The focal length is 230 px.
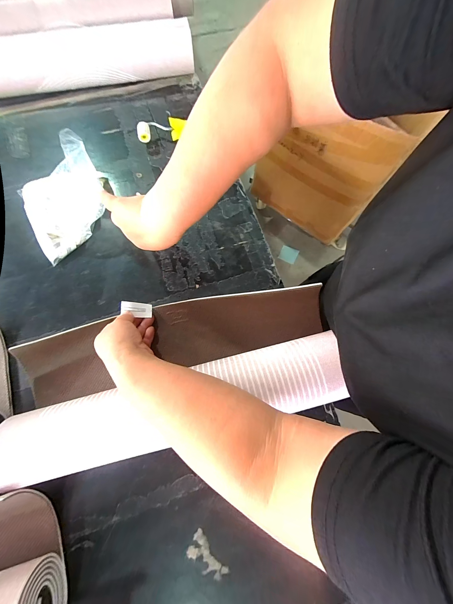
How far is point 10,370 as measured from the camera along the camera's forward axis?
1.271 ft

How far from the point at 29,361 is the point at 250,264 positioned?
1.299 ft

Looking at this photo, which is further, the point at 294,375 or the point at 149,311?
the point at 149,311

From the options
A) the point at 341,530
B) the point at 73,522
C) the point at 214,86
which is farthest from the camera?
the point at 73,522

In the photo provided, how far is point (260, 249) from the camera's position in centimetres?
44.8

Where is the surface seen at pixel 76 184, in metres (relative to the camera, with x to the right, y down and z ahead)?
(-0.284, -0.223, 0.432)

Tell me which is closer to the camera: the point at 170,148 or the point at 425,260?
the point at 425,260

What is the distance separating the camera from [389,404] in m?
0.181

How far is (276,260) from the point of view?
139.2cm

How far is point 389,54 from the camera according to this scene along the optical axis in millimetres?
151

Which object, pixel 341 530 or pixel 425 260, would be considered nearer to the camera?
pixel 341 530

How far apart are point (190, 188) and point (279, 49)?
13.8 centimetres

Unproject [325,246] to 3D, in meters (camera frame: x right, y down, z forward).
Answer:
(0.597, -0.333, 1.379)

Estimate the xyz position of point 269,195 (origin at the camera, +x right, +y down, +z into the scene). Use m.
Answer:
(0.210, -0.522, 1.122)

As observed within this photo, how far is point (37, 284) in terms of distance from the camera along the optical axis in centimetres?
42.4

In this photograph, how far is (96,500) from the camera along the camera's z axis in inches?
13.53

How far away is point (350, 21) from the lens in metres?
0.152

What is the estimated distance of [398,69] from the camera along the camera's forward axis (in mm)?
154

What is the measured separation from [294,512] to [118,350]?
0.243 metres

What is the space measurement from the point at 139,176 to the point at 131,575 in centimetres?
68.0

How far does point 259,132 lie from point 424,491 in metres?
0.310

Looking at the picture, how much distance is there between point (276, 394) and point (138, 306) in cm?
26.2

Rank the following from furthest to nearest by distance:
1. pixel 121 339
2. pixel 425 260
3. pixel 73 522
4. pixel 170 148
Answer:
1. pixel 170 148
2. pixel 73 522
3. pixel 121 339
4. pixel 425 260
